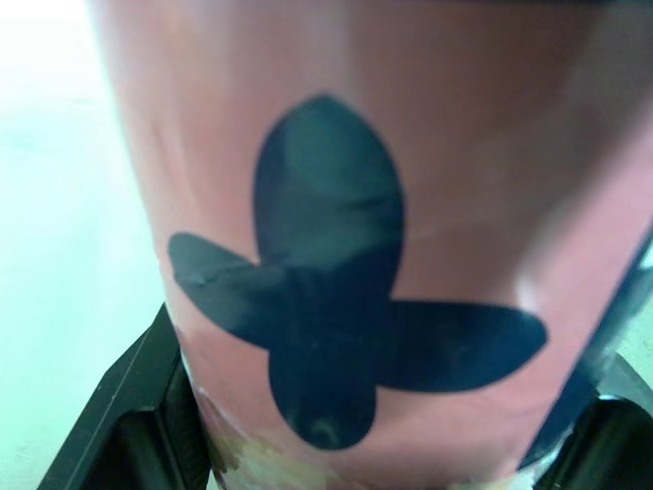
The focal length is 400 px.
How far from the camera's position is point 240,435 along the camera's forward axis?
2.37 inches

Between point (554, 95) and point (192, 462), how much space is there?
0.246 feet

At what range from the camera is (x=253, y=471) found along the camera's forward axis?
62 millimetres

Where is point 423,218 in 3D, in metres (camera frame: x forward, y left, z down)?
(0.045, -0.011, -0.003)

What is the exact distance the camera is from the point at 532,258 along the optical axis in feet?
0.156

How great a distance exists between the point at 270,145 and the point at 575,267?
0.041 m

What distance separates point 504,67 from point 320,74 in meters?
0.018

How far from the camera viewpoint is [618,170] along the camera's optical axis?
45 millimetres

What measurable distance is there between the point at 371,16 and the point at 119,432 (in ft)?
0.211

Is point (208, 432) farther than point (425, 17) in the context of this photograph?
Yes

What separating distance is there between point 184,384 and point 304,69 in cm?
5.1

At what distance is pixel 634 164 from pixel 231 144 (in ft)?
0.152

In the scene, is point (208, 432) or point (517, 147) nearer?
point (517, 147)

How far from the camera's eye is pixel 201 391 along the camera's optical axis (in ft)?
0.206

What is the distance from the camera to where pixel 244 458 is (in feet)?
0.204

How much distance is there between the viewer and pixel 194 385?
64 mm

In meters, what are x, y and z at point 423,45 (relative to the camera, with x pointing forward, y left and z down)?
(0.038, -0.009, -0.019)

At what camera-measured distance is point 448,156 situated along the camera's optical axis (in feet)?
0.139

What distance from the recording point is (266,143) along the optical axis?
4.5 cm

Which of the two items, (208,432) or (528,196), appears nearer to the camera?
(528,196)

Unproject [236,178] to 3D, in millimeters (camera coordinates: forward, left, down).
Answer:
(48, 11, -8)
